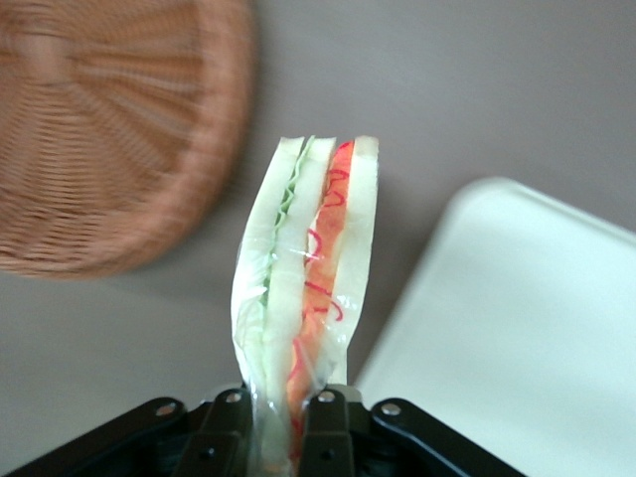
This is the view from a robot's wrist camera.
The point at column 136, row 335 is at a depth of 34 centimetres.
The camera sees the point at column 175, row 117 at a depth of 27 centimetres.
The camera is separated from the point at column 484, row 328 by 30 centimetres.
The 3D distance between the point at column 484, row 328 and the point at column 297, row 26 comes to 26 centimetres.
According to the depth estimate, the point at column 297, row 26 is 25 centimetres from the camera.
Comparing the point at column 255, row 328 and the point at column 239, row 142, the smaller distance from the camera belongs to the point at column 255, row 328.
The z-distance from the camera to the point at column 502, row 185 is 27 centimetres.
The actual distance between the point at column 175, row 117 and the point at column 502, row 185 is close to 23 centimetres.
